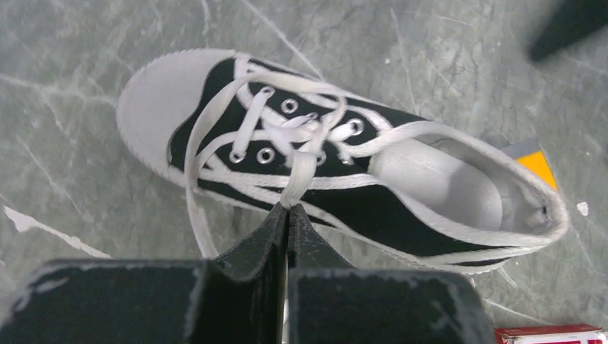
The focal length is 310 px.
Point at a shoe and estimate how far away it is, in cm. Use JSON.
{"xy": [273, 137], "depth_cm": 16.2}
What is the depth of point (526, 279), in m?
0.213
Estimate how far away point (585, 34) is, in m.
0.111
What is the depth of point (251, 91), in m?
0.171
